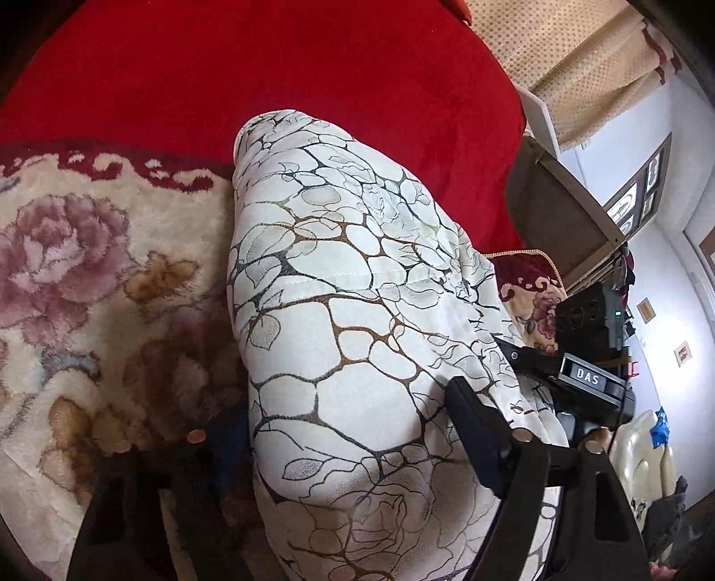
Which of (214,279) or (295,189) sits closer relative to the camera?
(295,189)

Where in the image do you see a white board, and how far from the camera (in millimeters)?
(540, 116), 536 millimeters

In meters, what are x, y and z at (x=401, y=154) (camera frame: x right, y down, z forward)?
(0.075, -0.254, 0.400)

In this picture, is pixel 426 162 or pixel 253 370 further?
pixel 426 162

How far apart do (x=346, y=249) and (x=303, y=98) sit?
32.2cm

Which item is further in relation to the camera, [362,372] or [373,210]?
[373,210]

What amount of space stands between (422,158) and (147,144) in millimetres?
422

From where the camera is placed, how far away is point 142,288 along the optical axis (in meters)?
0.138

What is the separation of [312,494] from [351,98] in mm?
452

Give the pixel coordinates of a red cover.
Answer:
(290, 67)

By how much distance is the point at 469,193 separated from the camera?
51.9 cm

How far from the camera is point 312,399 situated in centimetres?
8.7

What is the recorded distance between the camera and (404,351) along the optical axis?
0.108 m

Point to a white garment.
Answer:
(348, 322)

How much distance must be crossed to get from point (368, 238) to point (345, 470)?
0.104m

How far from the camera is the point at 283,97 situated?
280 millimetres

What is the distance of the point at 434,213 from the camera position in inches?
7.81

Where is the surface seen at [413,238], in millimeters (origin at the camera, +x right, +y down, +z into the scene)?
(37, -45, 169)

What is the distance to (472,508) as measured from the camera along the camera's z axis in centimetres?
8.2

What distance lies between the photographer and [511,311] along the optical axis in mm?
550

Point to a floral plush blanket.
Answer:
(89, 278)
